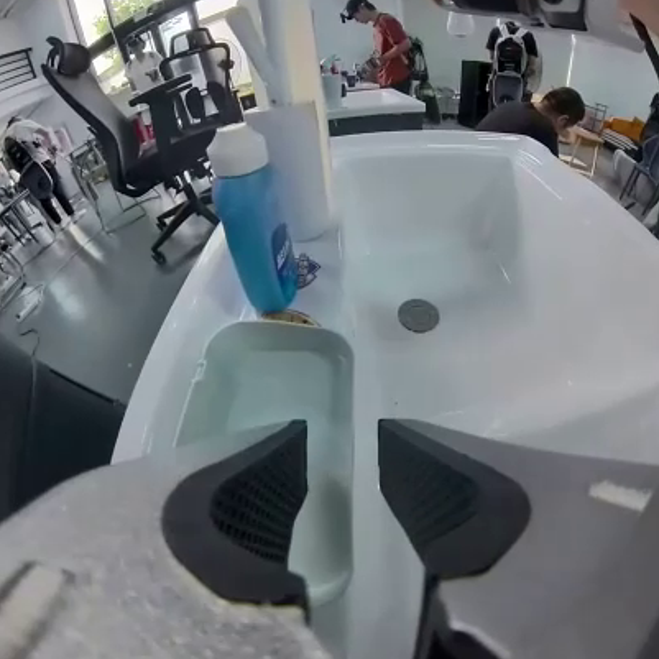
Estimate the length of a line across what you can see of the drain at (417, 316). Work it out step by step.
Real size: about 5.8 cm
Edges: (398, 316), (439, 316)
Size in the image = 439 - 398 = 41 px
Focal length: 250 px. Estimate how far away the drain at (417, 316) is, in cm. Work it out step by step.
Distance from the camera = focal length * real size / size in the image = 250 * 5.8 / 41 = 35.4 cm
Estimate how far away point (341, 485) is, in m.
0.099
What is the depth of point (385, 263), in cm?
39.5
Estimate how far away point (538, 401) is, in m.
0.234
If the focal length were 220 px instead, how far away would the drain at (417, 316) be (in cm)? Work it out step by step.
Distance from the camera = focal length * real size / size in the image = 220 * 5.8 / 41 = 31.1 cm
